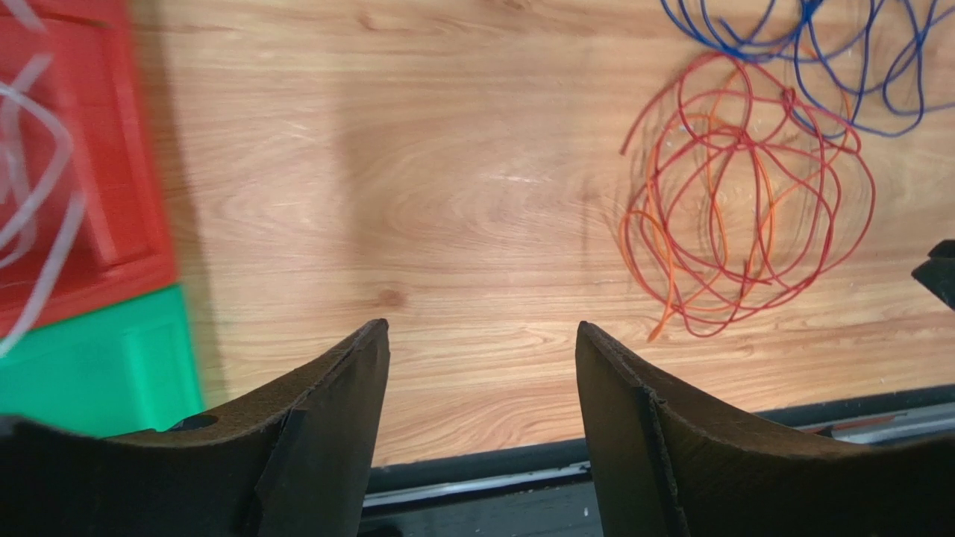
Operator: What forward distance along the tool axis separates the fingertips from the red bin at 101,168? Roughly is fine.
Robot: around 7 centimetres
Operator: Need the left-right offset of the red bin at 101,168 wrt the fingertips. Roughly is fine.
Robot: 15 centimetres to the left
